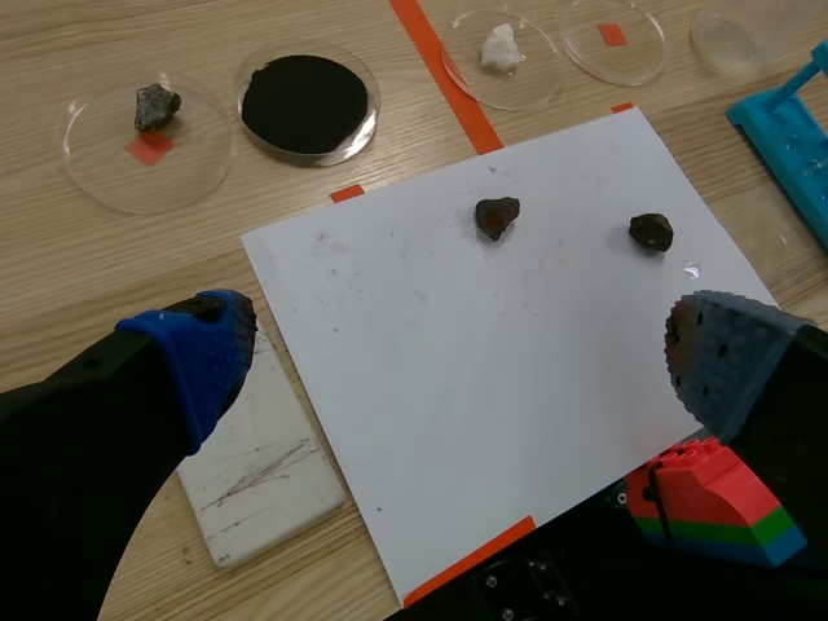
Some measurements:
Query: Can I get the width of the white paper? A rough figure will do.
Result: 8 inches
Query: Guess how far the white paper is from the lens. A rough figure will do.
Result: 11 inches
